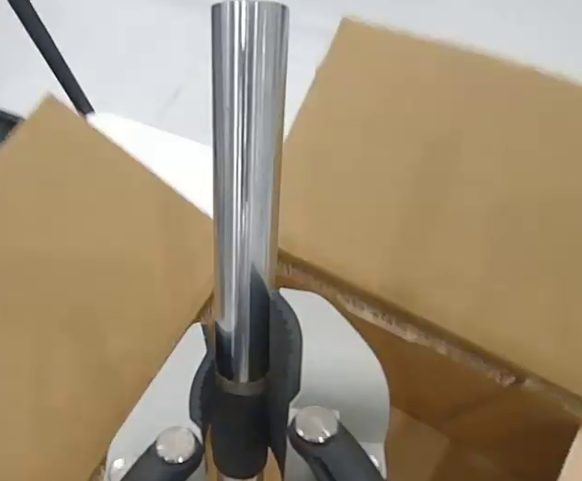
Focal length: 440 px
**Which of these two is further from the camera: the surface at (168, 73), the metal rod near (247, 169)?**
the surface at (168, 73)

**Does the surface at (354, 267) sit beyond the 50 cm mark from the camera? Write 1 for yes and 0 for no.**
0

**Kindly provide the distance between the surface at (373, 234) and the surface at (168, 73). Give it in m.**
1.452 m

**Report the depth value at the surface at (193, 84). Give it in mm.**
1469 mm

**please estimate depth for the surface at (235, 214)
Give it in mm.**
103 mm

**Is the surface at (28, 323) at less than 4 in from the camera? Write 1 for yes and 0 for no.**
0

